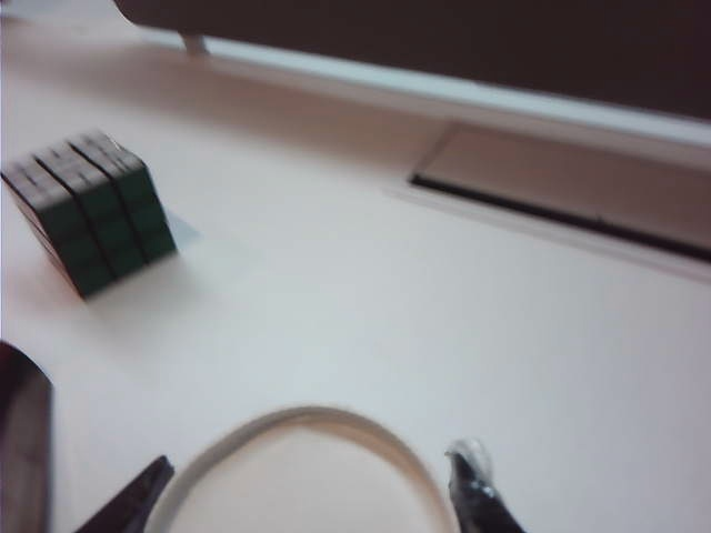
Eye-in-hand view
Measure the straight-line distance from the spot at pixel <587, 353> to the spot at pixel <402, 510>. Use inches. 6.8 in.
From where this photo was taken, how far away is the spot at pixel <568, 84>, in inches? 15.0 in.
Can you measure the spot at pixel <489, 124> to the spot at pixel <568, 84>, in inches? 2.5 in.
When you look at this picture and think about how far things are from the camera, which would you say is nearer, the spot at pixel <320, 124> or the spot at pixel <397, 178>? The spot at pixel <397, 178>.
